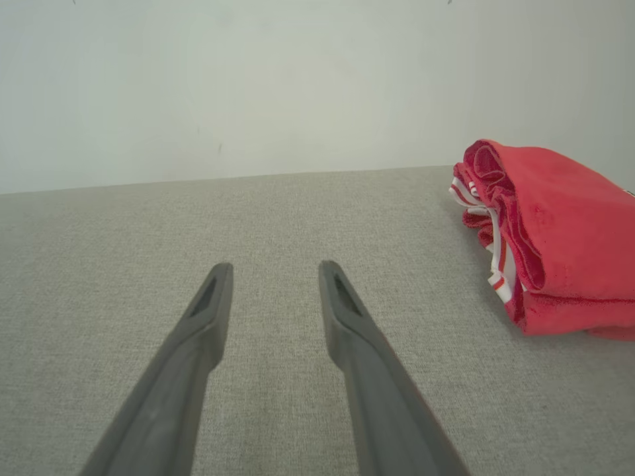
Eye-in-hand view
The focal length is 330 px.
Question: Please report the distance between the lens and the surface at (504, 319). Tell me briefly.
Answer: The distance between the lens and the surface at (504, 319) is 0.220 m.

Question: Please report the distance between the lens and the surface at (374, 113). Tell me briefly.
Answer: The distance between the lens and the surface at (374, 113) is 0.588 m.

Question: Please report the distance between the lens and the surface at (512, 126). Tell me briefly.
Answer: The distance between the lens and the surface at (512, 126) is 0.617 m.

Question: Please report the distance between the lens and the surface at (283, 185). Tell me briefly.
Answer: The distance between the lens and the surface at (283, 185) is 0.413 m.

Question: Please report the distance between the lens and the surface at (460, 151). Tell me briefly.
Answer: The distance between the lens and the surface at (460, 151) is 0.630 m.

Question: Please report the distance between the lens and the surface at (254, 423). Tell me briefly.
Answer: The distance between the lens and the surface at (254, 423) is 0.163 m.

